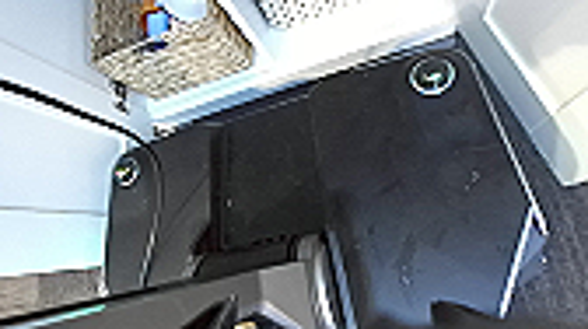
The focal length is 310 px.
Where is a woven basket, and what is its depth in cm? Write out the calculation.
Position in the image: (208, 54)
Endpoints: (92, 49), (250, 49)
Apparent size = 250 - 92 = 158 px
Real size: about 36.9 cm
Depth = focal length * real size / apparent size = 310 * 36.9 / 158 = 72.4 cm
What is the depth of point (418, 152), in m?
0.405
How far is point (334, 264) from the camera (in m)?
0.366
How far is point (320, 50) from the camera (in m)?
0.734
